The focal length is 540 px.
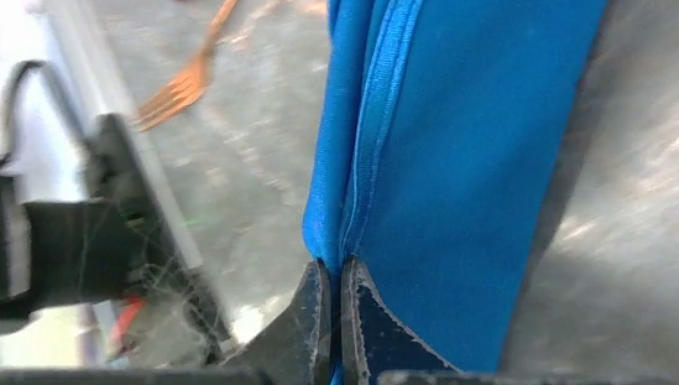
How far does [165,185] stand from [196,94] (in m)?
0.062

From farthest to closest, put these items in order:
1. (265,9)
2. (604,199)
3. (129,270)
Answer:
(129,270)
(265,9)
(604,199)

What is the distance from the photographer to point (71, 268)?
11.59 inches

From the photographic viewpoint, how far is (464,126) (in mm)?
150

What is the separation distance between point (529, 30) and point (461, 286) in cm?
7.7

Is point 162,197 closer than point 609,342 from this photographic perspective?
No

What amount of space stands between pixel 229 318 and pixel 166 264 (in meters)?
0.061

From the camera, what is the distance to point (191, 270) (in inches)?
12.15

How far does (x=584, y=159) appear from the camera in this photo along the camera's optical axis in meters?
0.162

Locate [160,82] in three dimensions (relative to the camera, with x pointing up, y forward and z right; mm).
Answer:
(70, 345, -114)

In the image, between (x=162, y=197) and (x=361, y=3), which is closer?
(x=361, y=3)

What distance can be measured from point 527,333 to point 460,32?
0.097 meters

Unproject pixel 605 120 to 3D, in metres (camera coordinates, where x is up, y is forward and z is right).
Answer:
(0.021, 0.158, 0.079)

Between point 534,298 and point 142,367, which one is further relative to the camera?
point 142,367

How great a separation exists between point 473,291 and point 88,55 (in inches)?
14.96

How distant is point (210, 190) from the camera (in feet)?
0.987

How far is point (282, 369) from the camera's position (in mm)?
76

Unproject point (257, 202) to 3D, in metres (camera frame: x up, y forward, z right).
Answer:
(-0.005, 0.271, -0.041)

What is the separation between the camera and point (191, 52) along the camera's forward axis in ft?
1.052

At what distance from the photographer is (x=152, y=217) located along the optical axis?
332mm

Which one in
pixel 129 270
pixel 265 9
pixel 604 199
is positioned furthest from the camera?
pixel 129 270

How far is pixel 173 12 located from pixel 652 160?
28.6 centimetres

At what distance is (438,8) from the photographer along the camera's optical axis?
0.458 feet
